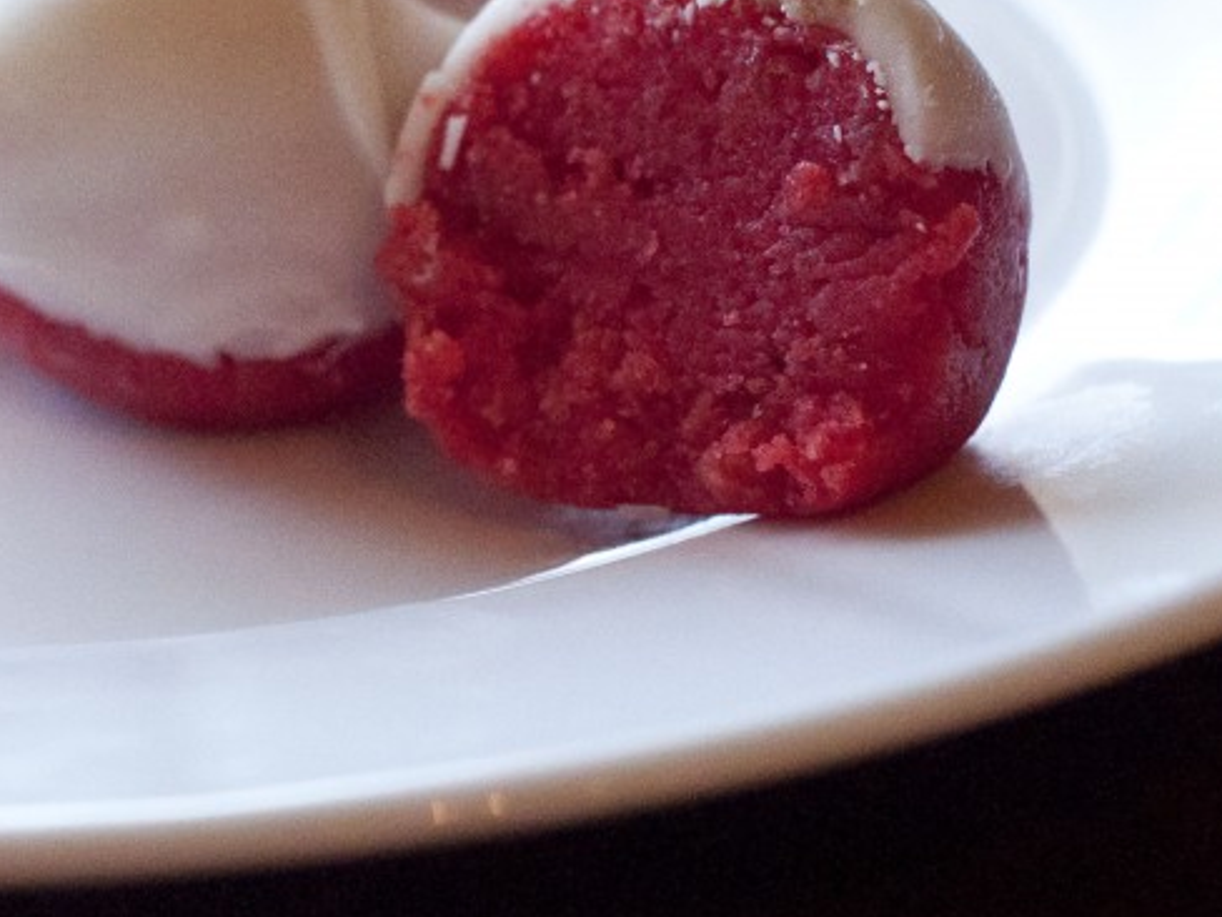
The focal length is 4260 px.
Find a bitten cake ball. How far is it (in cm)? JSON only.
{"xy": [707, 229], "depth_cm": 23.3}
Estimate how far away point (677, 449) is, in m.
0.234
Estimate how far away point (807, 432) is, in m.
0.227
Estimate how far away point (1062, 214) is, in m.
0.262
